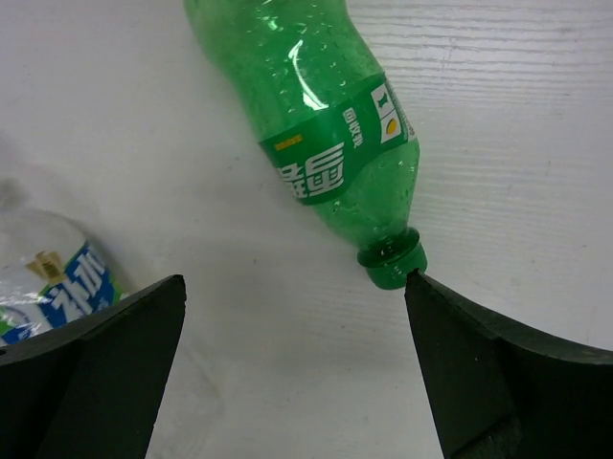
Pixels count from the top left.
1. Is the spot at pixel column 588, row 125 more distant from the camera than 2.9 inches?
Yes
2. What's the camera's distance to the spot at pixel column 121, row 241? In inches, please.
Approximately 9.0 inches
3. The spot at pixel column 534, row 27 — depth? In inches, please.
Approximately 6.7 inches
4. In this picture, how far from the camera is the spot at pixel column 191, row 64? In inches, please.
Approximately 7.7 inches
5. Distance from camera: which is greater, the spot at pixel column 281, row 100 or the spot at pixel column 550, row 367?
The spot at pixel column 281, row 100
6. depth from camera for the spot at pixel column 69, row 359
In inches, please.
Approximately 3.0 inches
